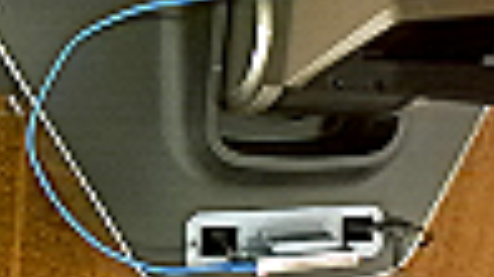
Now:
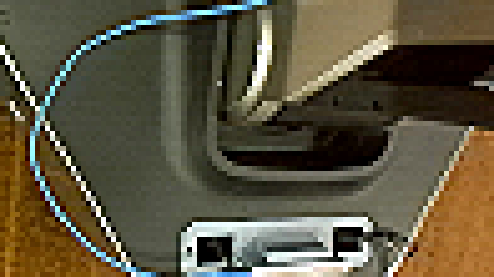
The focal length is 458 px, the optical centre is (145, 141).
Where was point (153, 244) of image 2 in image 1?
[156, 235]
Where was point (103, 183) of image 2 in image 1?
[103, 177]
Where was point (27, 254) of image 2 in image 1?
[34, 249]
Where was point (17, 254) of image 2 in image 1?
[24, 249]
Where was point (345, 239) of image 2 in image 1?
[355, 229]
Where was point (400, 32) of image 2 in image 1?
[402, 7]
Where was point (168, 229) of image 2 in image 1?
[173, 219]
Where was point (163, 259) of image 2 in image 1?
[168, 250]
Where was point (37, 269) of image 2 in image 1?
[45, 265]
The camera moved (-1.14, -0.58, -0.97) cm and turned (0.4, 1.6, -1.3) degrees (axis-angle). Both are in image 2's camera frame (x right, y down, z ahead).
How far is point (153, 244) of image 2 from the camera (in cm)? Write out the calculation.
Same point in image 1: (156, 235)
Lens distortion: small
Without the rotation = (156, 235) rotated by (-0.4, -1.6, 1.3) degrees = (141, 238)
Parallax in x = 141 - 153 = -12 px
Pixels from centre = 141 - 145 = -4 px
Depth = (focal length * move right - pixels from centre * move ahead) / parallax = (458 * (-1.14) - (-4) * (-0.97)) / (-12) = (-522.12 - 3.88) / (-12) = -526 / (-12) = 43.8 cm
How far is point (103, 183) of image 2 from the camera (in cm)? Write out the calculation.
Same point in image 1: (103, 177)
Lens distortion: small
Without the rotation = (103, 177) rotated by (-0.4, -1.6, 1.3) degrees = (89, 179)
Parallax in x = 89 - 103 = -14 px
Pixels from centre = 89 - 145 = -56 px
Depth = (focal length * move right - pixels from centre * move ahead) / parallax = (458 * (-1.14) - (-56) * (-0.97)) / (-14) = (-522.12 - 54.32) / (-14) = -576.44 / (-14) = 41.2 cm
